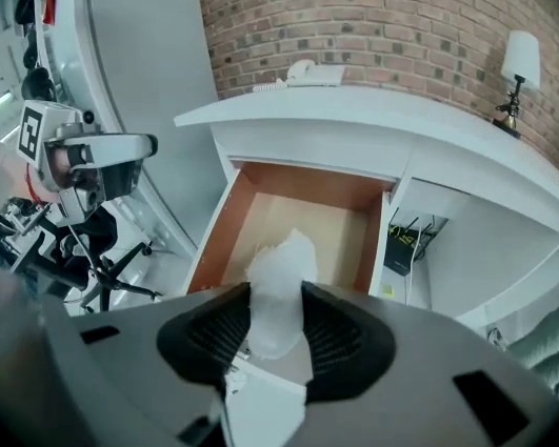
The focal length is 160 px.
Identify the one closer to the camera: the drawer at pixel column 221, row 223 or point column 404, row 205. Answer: The drawer at pixel column 221, row 223
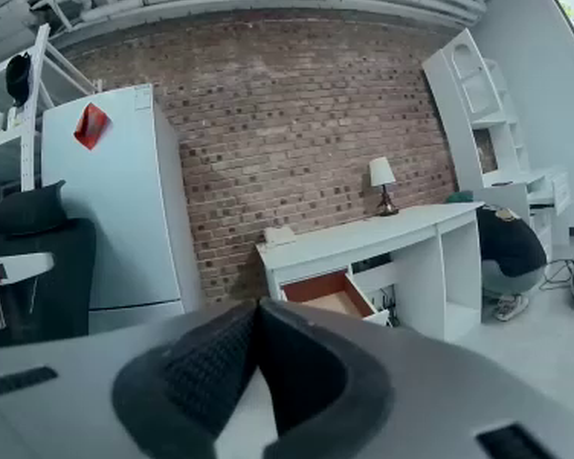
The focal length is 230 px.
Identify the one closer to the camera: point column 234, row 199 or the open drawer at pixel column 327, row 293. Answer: The open drawer at pixel column 327, row 293
